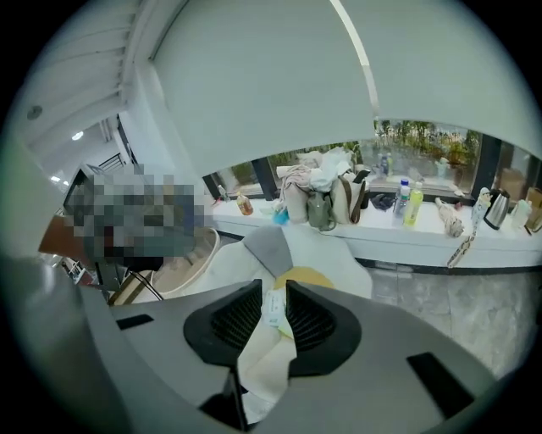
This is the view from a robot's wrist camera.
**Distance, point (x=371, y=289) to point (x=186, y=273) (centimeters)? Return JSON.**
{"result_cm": 139.5}

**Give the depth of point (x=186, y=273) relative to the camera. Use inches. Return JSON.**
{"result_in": 39.7}

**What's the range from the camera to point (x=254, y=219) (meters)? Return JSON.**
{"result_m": 1.037}

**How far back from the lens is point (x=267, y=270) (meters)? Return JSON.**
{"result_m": 0.733}

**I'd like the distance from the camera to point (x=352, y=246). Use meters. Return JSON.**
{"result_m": 0.710}

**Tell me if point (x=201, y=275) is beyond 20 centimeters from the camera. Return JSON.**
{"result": true}

